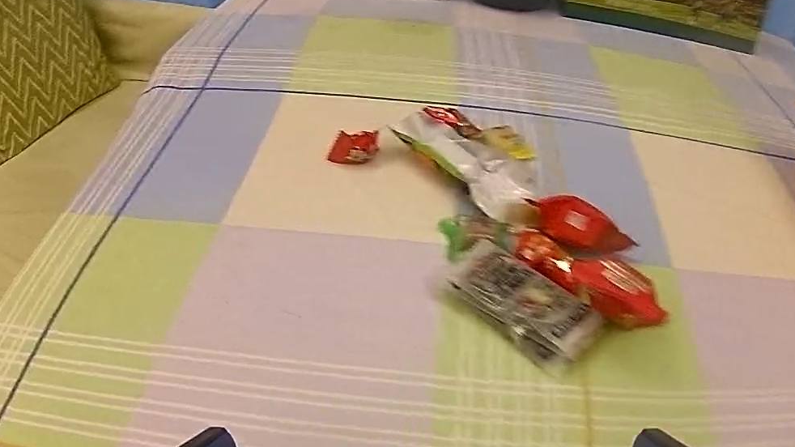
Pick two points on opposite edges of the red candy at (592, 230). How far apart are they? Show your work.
Actual size ≈ 6.6 cm
Opposite edges: (533, 201), (626, 248)
Apparent size = sqrt((626 - 533)^2 + (248 - 201)^2) = 104 px
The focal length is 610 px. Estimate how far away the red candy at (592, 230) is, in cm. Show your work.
Distance = focal length * actual size / apparent size = 610 * 6.6 / 104 = 38.7 cm
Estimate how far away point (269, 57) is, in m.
0.525
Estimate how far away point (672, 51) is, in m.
0.642
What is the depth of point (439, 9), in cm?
64.0
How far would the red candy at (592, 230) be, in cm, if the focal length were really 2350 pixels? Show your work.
Distance = focal length * actual size / apparent size = 2350 * 6.6 / 104 = 149.1 cm
